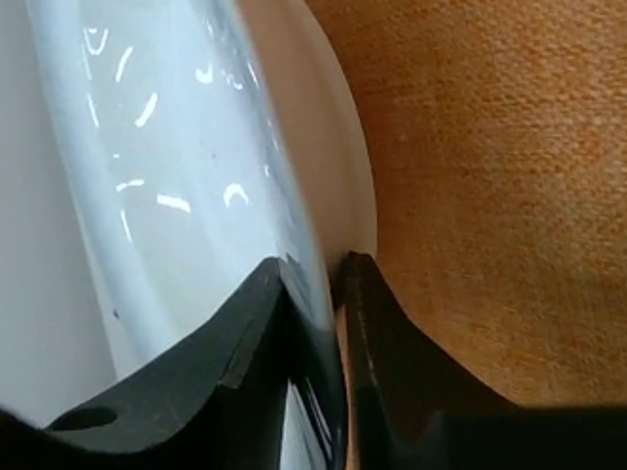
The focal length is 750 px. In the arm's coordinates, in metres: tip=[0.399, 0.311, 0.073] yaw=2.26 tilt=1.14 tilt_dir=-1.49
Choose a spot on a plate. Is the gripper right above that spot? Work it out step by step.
Plate: pixel (152, 93)
Where the gripper would land: (439, 240)
Offset right in the image: about -0.101 m
Offset up in the image: about 0.017 m
Image right, in the arm's axes = (cos(yaw), sin(yaw)) = (cos(2.26), sin(2.26)) = (-0.636, 0.772)
Image up, in the arm's axes = (-sin(yaw), cos(yaw)) = (-0.772, -0.636)
Move = offset right * image right + offset up * image up = -0.101 * (-0.636, 0.772) + 0.017 * (-0.772, -0.636) = (0.051, -0.089) m
New position = tip + move = (0.399, 0.311) + (0.051, -0.089) = (0.450, 0.222) m
Length of the move = sqrt(0.051^2 + (-0.089)^2) = 0.103 m
Lined up (within 0.02 m)? 0.103 >= 0.02, so no
